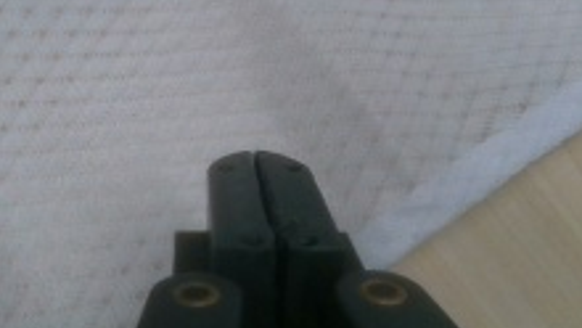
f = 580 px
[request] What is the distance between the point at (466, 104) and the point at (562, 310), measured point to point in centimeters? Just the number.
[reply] 5.5
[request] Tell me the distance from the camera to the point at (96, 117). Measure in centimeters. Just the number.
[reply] 13.8
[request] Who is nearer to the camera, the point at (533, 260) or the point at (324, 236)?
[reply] point at (324, 236)
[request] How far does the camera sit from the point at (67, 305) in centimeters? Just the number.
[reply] 12.3
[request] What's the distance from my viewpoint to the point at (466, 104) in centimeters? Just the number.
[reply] 15.9
